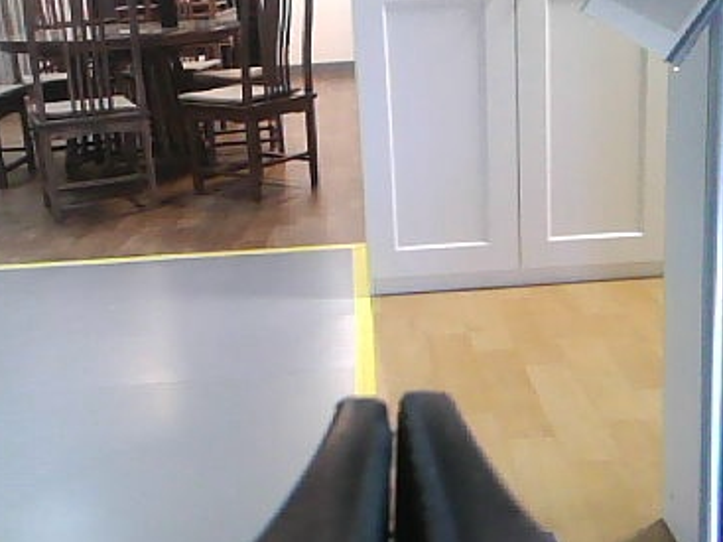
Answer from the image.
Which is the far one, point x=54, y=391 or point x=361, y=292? point x=361, y=292
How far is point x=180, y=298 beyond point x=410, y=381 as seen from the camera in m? 0.68
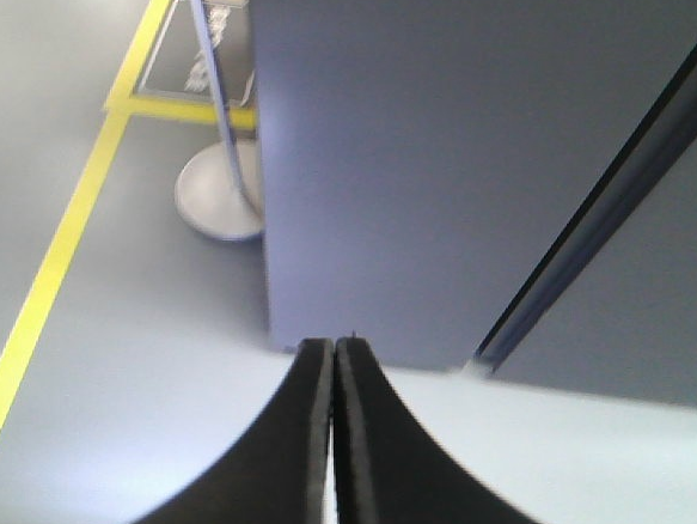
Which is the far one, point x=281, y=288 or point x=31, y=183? point x=31, y=183
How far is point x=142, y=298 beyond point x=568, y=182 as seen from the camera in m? 0.56
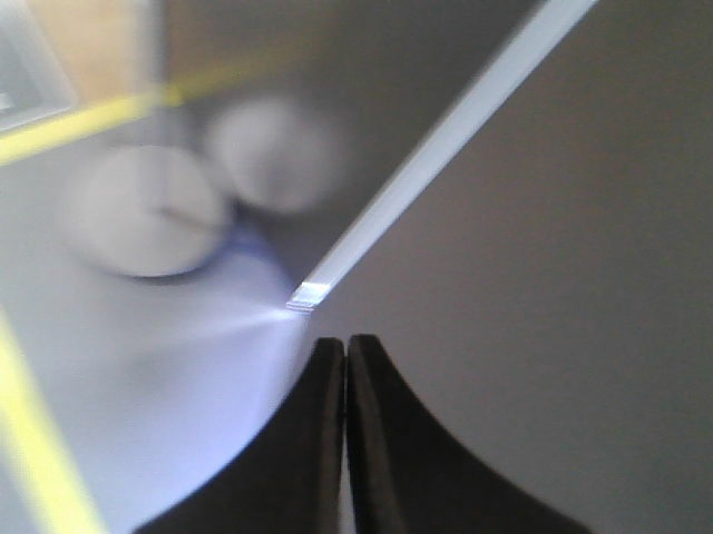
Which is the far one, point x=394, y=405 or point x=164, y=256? point x=164, y=256
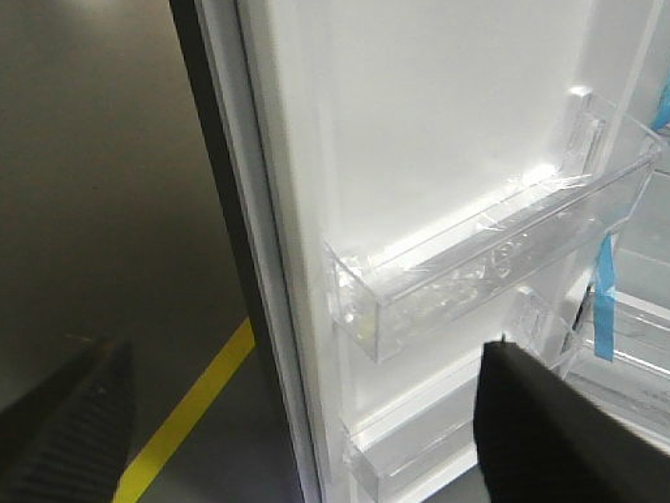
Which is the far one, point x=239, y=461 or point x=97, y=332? point x=97, y=332
